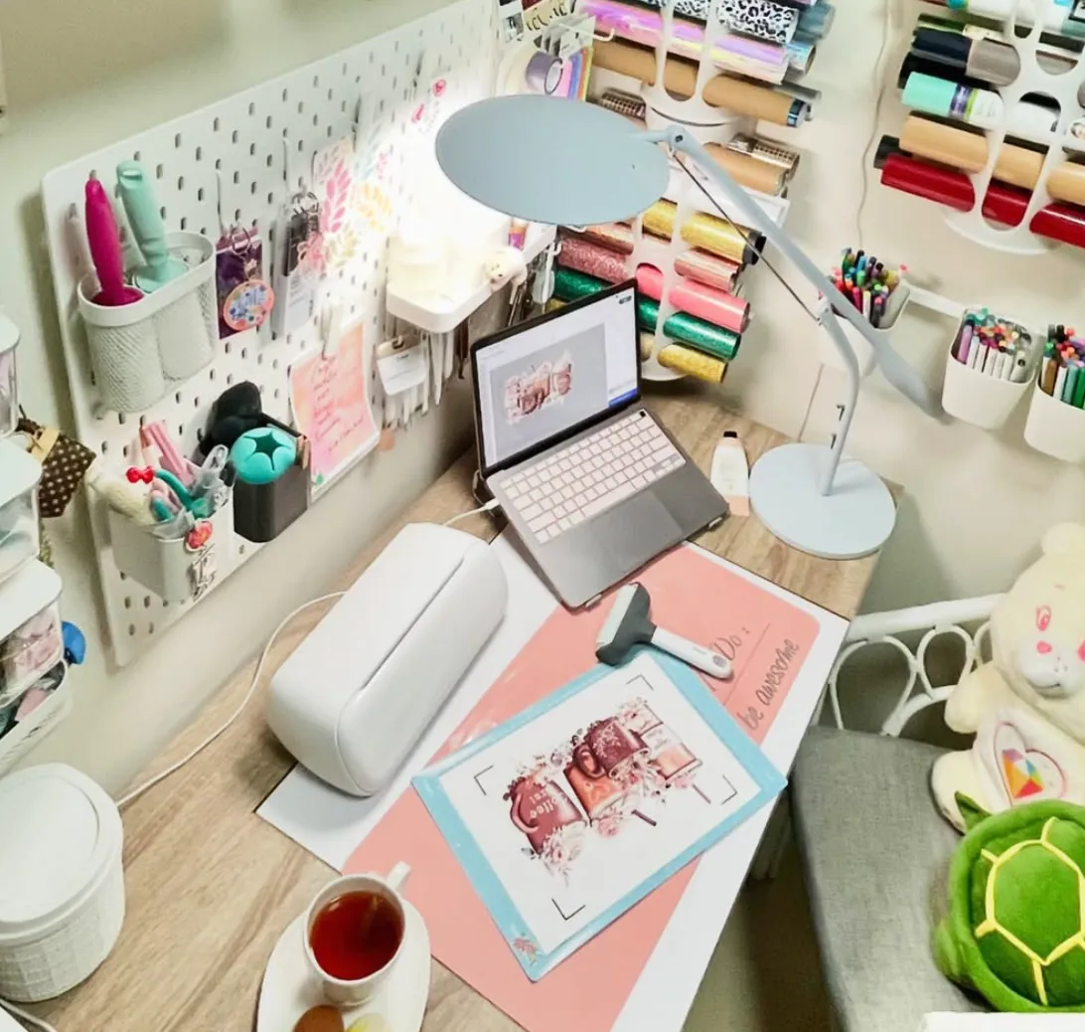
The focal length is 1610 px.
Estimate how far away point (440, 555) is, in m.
1.524
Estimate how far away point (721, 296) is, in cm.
177.6
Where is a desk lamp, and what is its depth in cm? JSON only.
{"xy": [632, 180], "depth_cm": 135.0}
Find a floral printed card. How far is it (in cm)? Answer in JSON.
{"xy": [592, 799], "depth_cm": 146.2}
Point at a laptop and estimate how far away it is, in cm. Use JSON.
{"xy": [581, 447], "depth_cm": 176.6}
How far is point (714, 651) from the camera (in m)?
1.608
